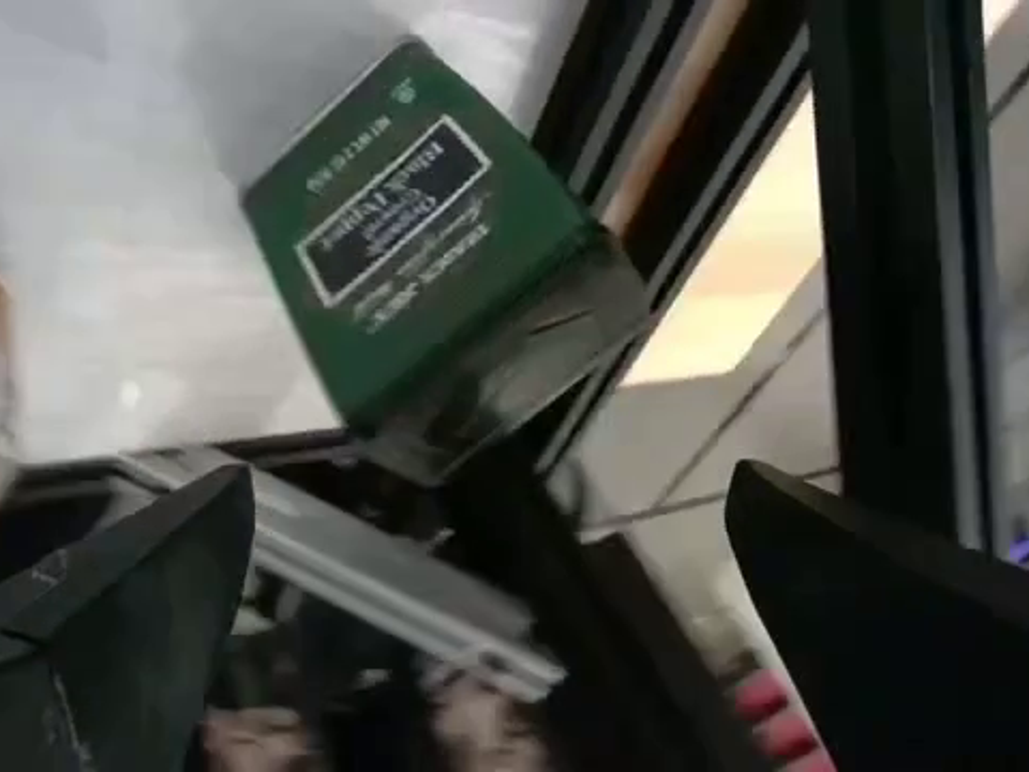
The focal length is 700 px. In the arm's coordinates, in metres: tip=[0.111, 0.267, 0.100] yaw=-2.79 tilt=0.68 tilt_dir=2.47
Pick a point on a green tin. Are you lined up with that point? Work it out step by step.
Green tin: pixel (444, 247)
Where the gripper would land if lowered straight down: (341, 193)
Gap right in the picture ≈ 0.014 m
Gap up in the picture ≈ 0.000 m
Picture right, in the arm's axes = (cos(yaw), sin(yaw)) = (cos(-2.79), sin(-2.79)) = (-0.939, -0.344)
Picture up, in the arm's axes = (-sin(yaw), cos(yaw)) = (0.344, -0.939)
Move = gap right × picture right + gap up × picture up = 0.014 × (-0.939, -0.344) + 0.000 × (0.344, -0.939) = (-0.013, -0.005) m
Goal = tip + move = (0.111, 0.267) + (-0.013, -0.005) = (0.098, 0.262) m
Length of the move = √((-0.013)² + (-0.005)²) = 0.014 m
Lined up (within 0.02 m)? 0.014 < 0.02, so yes
